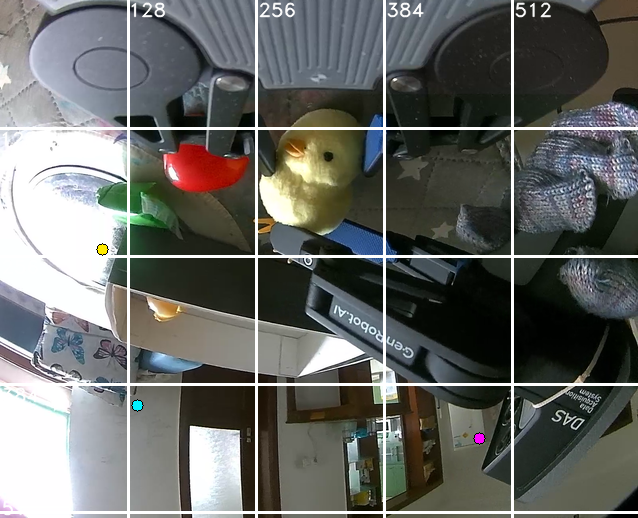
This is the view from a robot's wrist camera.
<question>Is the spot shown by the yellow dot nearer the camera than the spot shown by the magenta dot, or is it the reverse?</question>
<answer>the spot shown by the yellow dot</answer>
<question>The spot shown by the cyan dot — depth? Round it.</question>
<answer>1.45 metres</answer>
